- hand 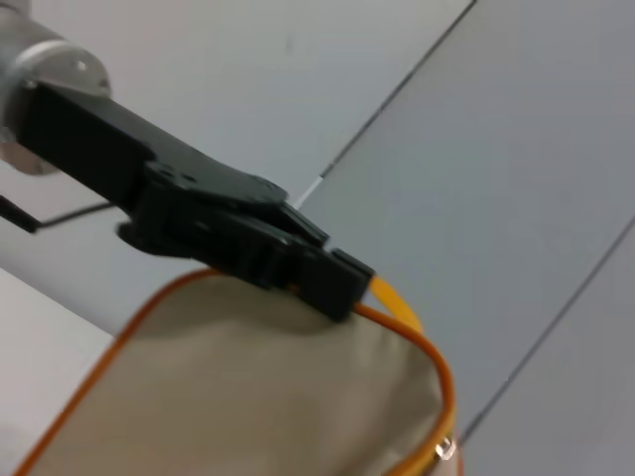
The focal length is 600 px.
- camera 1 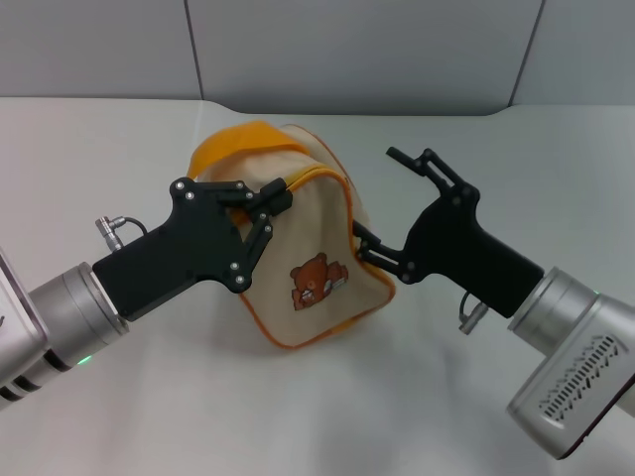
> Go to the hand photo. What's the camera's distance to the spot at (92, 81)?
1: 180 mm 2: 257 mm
2
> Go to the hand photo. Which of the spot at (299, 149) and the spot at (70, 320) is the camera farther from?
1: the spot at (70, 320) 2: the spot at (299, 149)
2
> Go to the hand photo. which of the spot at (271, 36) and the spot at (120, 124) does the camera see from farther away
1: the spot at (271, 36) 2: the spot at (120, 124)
1
